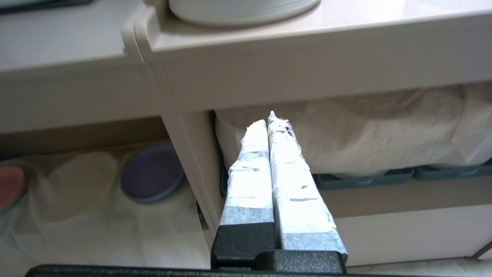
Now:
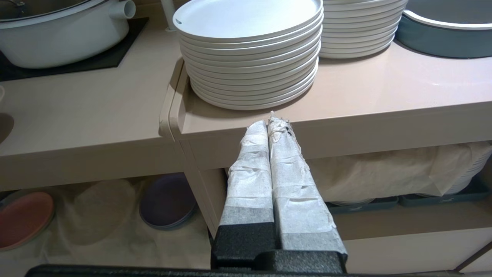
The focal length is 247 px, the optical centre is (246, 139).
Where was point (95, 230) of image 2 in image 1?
[69, 205]
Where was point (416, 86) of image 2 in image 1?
out of view
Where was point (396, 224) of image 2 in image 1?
[411, 199]
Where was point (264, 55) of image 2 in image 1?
out of view
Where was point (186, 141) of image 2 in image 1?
[159, 64]
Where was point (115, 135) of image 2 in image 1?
[67, 55]
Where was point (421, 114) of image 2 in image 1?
[464, 25]
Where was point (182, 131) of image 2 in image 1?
[153, 46]
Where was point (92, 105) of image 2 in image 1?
[48, 33]
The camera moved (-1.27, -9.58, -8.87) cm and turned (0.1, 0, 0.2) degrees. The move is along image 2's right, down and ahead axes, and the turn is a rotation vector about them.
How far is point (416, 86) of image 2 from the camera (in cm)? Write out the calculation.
Same point in image 1: out of view, so can't triangulate
Depth by eye ≈ 40.4 cm
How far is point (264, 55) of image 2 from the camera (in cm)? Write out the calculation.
Same point in image 1: out of view, so can't triangulate
Depth by eye ≈ 32.5 cm
